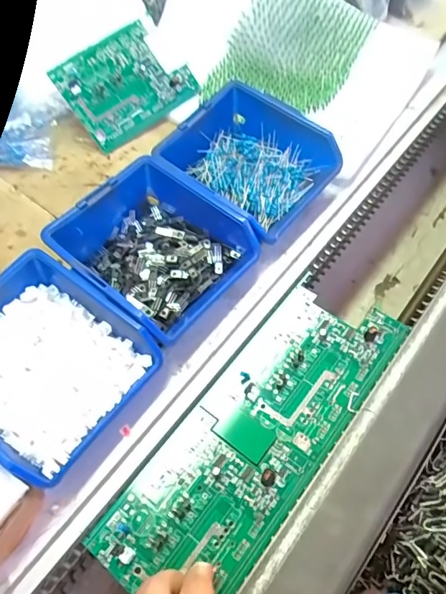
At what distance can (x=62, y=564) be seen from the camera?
0.294 m

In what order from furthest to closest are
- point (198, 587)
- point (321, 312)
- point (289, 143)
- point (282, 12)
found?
1. point (282, 12)
2. point (289, 143)
3. point (321, 312)
4. point (198, 587)

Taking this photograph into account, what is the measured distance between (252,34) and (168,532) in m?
0.496

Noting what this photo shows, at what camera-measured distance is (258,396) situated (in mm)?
341

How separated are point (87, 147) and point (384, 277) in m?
0.350

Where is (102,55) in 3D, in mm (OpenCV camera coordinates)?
(-124, -248, 472)

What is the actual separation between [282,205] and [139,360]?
0.612 feet

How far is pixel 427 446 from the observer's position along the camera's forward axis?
1.007 feet

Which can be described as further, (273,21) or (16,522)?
(273,21)

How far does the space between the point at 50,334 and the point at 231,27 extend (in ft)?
1.292

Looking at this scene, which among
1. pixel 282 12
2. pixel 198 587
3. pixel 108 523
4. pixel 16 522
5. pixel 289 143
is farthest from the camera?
pixel 282 12

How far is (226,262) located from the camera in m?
0.384

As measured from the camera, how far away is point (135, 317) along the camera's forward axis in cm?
31.6

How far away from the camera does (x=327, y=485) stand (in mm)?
299

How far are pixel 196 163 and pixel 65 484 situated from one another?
11.44 inches

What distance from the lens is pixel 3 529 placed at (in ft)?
0.878

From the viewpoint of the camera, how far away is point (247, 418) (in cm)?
33.6

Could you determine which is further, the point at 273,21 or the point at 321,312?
the point at 273,21

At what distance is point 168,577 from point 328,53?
1.688 feet

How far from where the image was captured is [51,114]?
1.609 ft

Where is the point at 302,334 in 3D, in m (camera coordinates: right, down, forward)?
(0.063, 0.030, 0.367)

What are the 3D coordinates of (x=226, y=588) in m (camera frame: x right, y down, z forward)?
(0.002, 0.178, 0.279)
